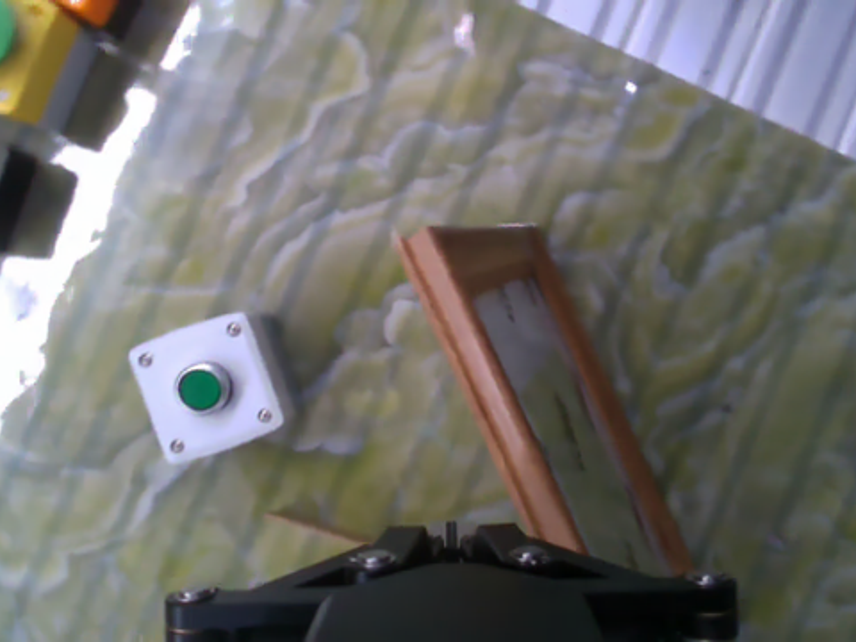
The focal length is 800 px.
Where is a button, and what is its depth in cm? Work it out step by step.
Location: (202, 382)
Opposite edges: (177, 387), (230, 387)
Span in the image = 230 - 177 = 53 px
True span: about 2.9 cm
Depth = focal length * true span / span in the image = 800 * 2.9 / 53 = 43.8 cm
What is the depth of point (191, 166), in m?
0.533
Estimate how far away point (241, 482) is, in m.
0.534
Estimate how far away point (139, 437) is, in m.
0.532
